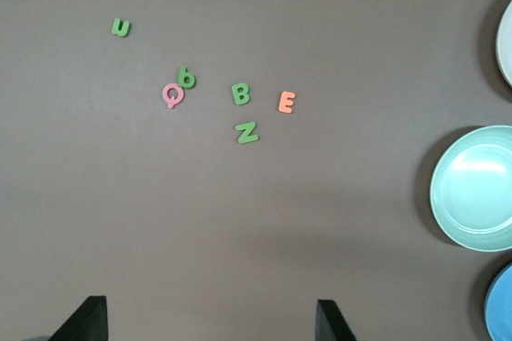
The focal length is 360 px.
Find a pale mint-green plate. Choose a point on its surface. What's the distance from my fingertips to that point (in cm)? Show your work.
Where the fingertips would meet: pixel (212, 317), depth ≈ 16.4 cm
Pale mint-green plate: pixel (479, 176), depth ≈ 55.9 cm
Ahead = object depth − fingertip depth = 55.9 − 16.4 = 39.5 cm
Right of the fingertips ≈ 39.9 cm
Down from the fingertips ≈ -7.2 cm
Distance = √(ahead² + right² + down²) = √(39.5² + 39.9² + (-7.2)²) = 56.6 cm
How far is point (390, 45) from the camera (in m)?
0.55
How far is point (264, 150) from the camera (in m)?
0.57
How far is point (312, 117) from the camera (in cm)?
56.1
